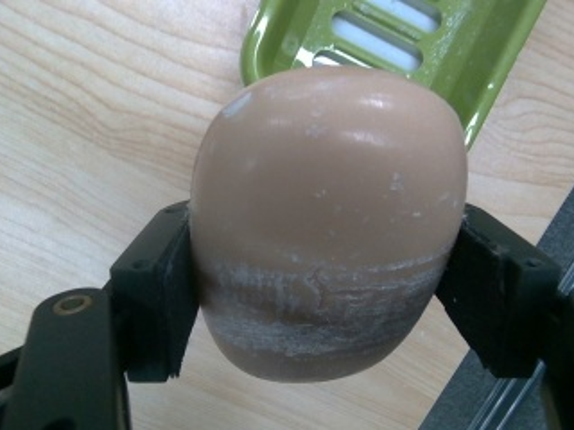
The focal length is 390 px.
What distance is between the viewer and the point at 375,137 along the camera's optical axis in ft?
0.226

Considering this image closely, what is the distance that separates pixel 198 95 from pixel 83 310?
12.6 centimetres

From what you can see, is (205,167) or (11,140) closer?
(205,167)

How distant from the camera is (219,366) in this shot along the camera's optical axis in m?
0.199

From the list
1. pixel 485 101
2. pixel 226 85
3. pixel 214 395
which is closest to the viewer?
pixel 485 101

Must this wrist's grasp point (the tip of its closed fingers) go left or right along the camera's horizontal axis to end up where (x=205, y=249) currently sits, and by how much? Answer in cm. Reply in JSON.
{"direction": "left", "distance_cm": 2.9}

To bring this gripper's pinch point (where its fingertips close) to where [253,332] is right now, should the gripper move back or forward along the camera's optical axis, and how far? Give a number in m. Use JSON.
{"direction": "back", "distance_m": 0.026}

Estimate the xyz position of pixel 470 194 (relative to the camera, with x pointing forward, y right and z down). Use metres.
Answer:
(0.186, 0.089, -0.010)

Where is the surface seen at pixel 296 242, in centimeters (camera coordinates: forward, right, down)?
(7.5, 0.2, 0.5)

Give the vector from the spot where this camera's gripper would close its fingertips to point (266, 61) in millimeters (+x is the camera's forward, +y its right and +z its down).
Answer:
(40, -19, -68)

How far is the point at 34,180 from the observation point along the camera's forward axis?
17.8 centimetres

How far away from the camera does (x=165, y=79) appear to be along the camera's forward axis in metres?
0.170

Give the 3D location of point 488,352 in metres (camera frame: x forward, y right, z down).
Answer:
(0.078, 0.041, 0.028)

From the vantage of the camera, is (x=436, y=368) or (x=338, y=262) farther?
(x=436, y=368)

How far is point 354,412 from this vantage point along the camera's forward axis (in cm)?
20.6

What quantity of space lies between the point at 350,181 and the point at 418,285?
30 mm

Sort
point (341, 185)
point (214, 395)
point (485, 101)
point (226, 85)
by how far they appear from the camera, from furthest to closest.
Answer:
1. point (214, 395)
2. point (226, 85)
3. point (485, 101)
4. point (341, 185)

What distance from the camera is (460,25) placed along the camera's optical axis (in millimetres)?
164

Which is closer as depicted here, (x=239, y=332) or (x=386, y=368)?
(x=239, y=332)

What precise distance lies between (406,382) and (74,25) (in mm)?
231

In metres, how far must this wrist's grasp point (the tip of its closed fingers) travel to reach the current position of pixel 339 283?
0.035

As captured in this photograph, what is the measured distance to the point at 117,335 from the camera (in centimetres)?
6.5

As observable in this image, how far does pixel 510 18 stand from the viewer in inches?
5.94

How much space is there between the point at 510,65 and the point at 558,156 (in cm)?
6.4

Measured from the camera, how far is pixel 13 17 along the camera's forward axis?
0.165 meters

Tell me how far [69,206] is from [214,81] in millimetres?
89
